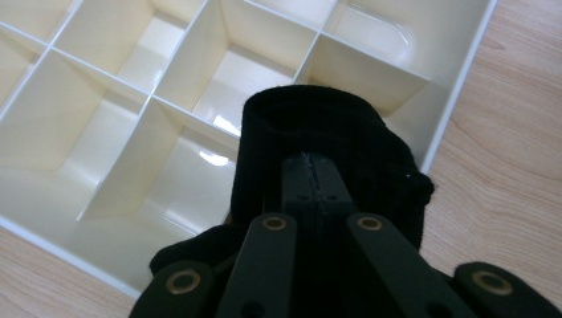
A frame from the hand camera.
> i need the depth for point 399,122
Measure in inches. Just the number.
6.4
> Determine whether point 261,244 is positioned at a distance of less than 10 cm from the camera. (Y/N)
Y
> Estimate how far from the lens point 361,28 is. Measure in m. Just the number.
0.190
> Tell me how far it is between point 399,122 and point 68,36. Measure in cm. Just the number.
17.9
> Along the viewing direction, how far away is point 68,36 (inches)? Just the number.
5.6
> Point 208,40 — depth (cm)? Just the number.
16.0
